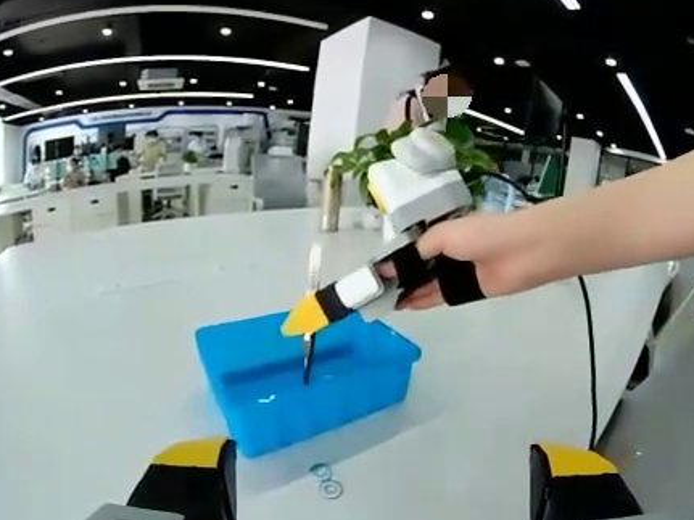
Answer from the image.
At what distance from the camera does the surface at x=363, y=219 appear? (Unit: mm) About 1117 millimeters.
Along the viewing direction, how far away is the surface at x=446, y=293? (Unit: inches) That's 10.4 inches.
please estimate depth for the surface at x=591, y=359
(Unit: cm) The camera is 32.0 centimeters from the surface at x=591, y=359.
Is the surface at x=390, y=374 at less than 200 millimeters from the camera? No.
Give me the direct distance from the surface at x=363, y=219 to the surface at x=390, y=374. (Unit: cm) Roughly 88.7 centimeters.
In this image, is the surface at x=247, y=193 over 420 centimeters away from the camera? No.
